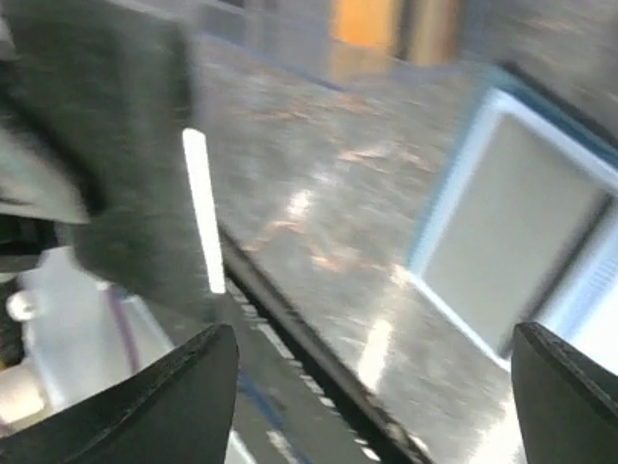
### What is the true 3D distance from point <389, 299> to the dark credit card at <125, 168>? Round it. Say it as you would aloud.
Seven inches

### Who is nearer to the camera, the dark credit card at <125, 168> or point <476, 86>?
The dark credit card at <125, 168>

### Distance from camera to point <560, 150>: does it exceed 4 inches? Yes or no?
Yes

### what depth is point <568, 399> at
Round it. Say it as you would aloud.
Four inches

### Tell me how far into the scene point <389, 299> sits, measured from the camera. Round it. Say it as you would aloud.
Thirteen inches

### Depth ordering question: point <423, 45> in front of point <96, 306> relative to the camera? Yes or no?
Yes

